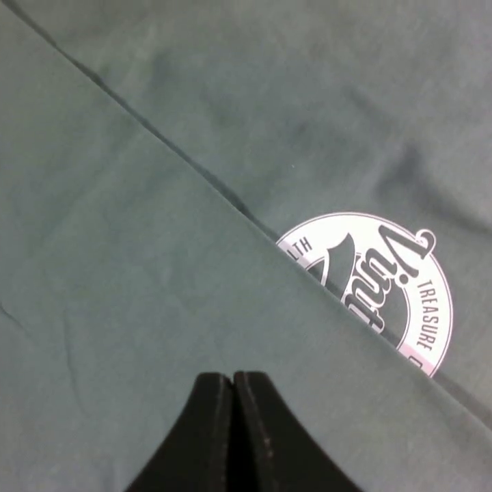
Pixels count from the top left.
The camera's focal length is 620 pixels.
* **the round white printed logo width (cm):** 4
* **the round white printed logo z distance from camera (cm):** 26
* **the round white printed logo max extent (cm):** 7
